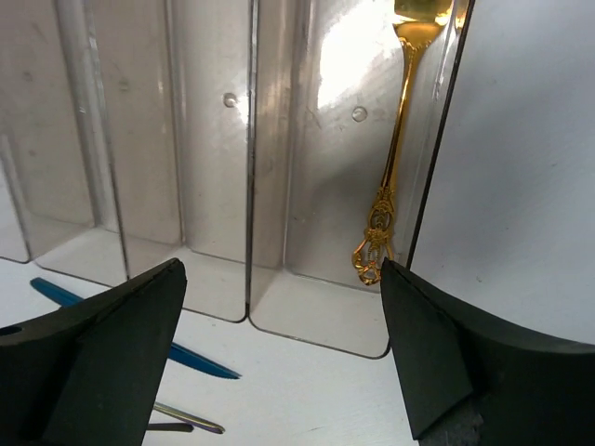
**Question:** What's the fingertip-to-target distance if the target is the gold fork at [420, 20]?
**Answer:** ~13.5 centimeters

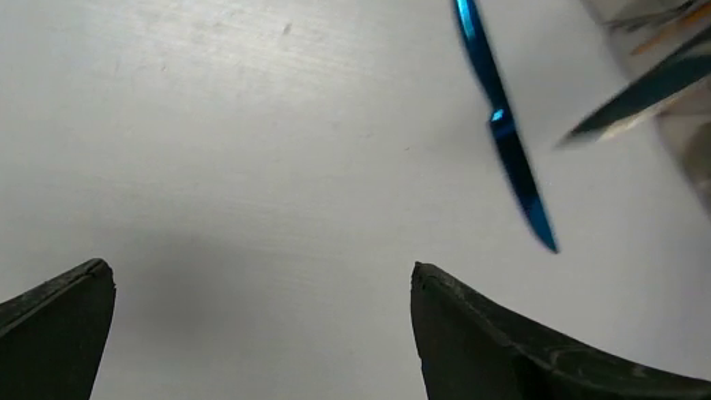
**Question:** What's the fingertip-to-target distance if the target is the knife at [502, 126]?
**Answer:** ~29.6 centimeters

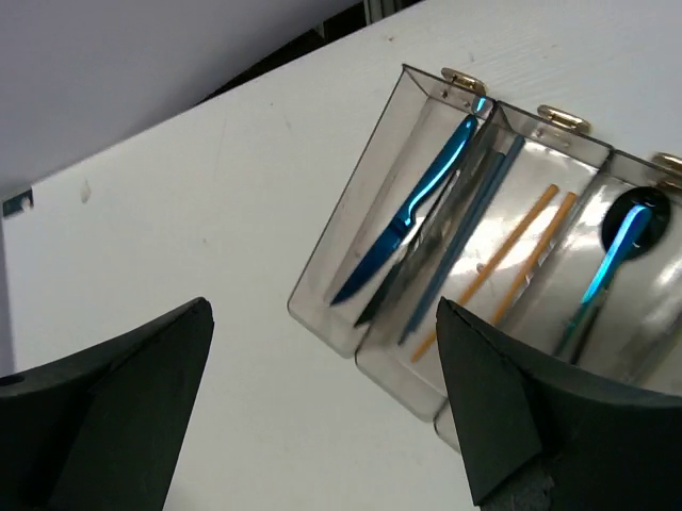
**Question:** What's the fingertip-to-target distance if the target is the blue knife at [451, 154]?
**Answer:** ~25.7 centimeters

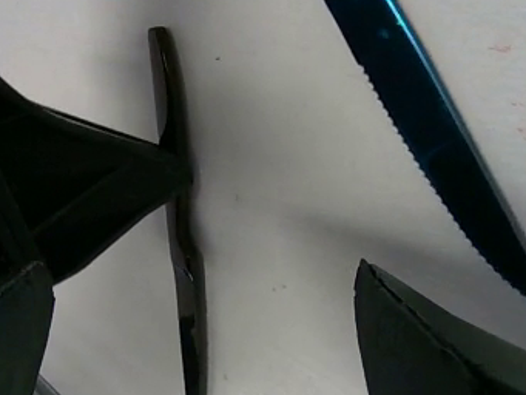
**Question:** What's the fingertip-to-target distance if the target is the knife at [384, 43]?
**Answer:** ~8.6 centimeters

